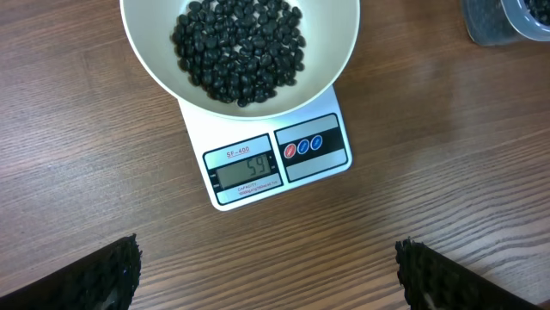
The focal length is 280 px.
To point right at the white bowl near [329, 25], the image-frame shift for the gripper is up.
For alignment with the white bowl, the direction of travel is right.
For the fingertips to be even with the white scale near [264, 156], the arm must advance 18 centimetres.
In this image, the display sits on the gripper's left.
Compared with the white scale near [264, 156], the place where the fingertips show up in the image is lower.
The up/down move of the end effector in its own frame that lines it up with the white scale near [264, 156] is 5 centimetres down.
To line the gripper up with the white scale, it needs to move 1 centimetre left.
